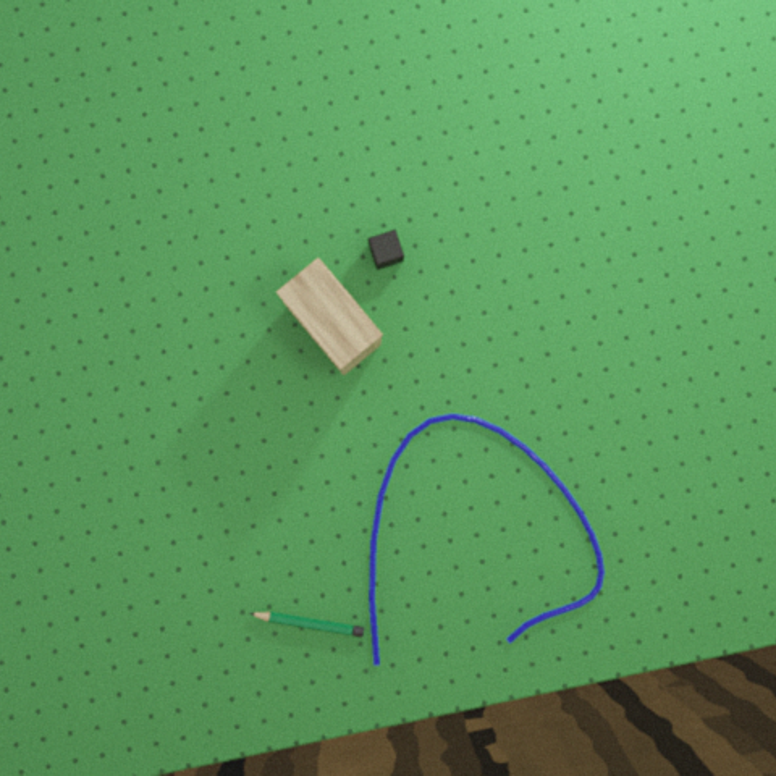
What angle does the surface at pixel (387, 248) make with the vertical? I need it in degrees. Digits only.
90
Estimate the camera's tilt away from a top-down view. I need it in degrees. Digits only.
3
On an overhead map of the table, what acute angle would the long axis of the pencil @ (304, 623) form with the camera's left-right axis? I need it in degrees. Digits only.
9
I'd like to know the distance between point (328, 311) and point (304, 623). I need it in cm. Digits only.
24.4
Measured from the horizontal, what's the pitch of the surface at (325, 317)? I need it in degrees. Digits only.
0
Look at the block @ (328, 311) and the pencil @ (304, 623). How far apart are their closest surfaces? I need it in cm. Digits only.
19.2
